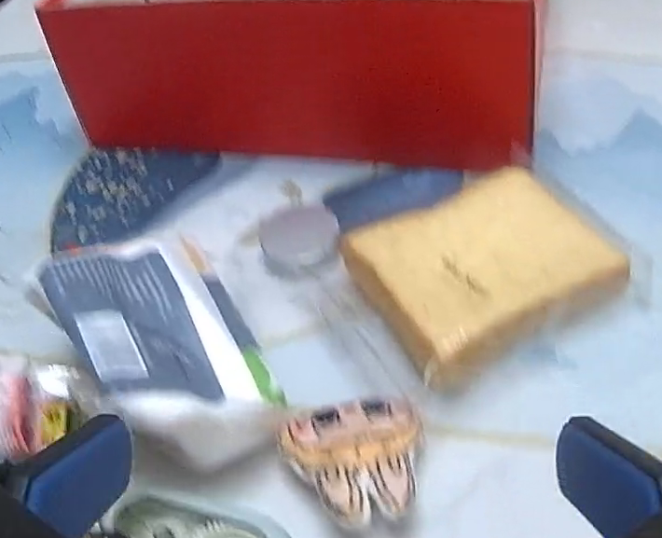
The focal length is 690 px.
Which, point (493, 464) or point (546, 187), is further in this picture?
point (546, 187)

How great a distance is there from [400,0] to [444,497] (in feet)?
0.688

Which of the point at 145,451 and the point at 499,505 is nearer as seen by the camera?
the point at 499,505

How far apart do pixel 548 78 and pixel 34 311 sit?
335mm

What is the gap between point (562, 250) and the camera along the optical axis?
288mm

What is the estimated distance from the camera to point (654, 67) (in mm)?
411

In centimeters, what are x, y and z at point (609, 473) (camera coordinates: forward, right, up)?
(10.4, 4.5, -3.3)

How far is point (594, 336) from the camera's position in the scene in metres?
0.284

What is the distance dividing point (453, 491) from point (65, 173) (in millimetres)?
314

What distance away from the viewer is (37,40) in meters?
0.577

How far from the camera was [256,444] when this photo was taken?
0.257 metres

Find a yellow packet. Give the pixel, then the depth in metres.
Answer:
(484, 269), 0.287 metres

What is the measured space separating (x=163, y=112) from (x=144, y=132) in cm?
2.6

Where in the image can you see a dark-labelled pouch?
(158, 334)

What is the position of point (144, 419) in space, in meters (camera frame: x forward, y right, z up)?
(0.224, -0.063, -0.050)

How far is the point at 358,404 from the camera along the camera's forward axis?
0.254 m

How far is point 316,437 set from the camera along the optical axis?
0.799ft

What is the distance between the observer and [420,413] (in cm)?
27.3
